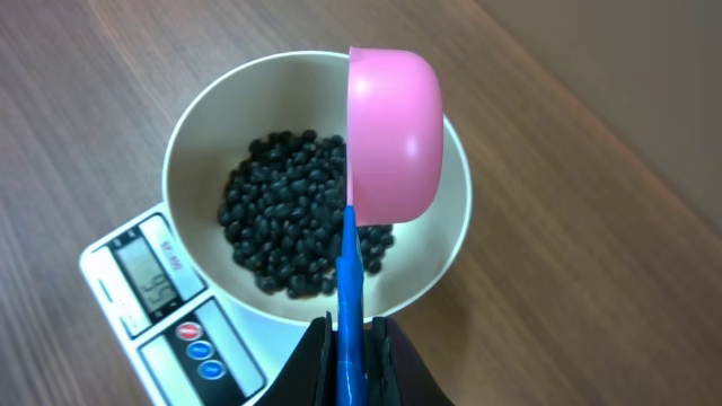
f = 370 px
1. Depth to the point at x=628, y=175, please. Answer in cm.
The depth is 36.6 centimetres.
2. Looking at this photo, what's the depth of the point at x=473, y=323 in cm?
Looks like 28.4 centimetres.
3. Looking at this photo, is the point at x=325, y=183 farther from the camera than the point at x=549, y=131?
no
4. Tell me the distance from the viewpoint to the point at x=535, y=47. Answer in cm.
Maybe 41.1 centimetres.
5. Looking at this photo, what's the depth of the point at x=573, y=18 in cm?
It's roughly 36.4 centimetres from the lens.
